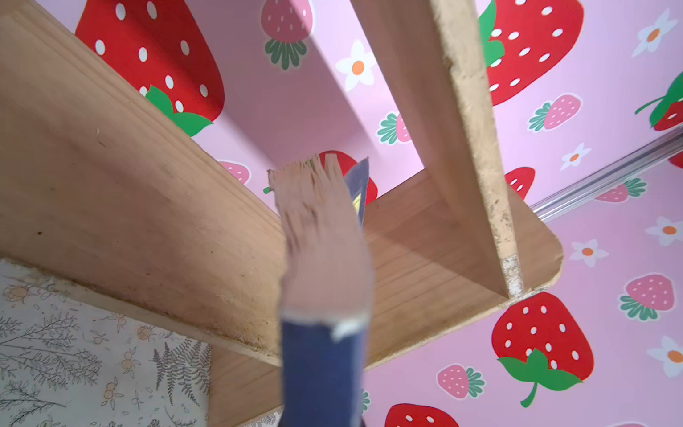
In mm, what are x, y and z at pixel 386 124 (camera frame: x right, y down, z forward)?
(72, -138, 513)

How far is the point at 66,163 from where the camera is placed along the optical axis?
0.173 m

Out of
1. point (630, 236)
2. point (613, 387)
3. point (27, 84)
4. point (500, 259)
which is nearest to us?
point (27, 84)

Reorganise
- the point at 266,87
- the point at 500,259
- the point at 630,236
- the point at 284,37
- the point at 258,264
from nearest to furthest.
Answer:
the point at 500,259
the point at 258,264
the point at 284,37
the point at 266,87
the point at 630,236

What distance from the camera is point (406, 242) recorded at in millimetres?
388

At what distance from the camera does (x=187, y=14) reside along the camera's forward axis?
346mm

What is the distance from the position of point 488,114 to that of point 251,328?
226 millimetres

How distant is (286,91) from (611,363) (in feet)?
2.383

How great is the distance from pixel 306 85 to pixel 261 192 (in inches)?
7.64

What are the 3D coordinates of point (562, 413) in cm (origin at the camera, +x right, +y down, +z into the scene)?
(40.8, 34.7, 56.7)

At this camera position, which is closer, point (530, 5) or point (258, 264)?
point (258, 264)

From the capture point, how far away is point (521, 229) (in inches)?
12.98

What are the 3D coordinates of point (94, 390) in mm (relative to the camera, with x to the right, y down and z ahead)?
(-272, 181, 301)

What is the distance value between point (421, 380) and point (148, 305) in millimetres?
692

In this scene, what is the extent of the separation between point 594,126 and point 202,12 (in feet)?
2.372

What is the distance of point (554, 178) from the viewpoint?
0.715m

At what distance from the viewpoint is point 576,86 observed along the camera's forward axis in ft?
1.835

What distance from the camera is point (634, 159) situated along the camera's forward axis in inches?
28.14

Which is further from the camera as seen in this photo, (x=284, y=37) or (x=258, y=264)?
(x=284, y=37)

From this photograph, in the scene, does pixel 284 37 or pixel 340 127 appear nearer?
pixel 284 37

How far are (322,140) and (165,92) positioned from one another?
233mm

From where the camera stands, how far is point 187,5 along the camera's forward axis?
0.340 metres

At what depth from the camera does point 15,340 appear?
0.869ft
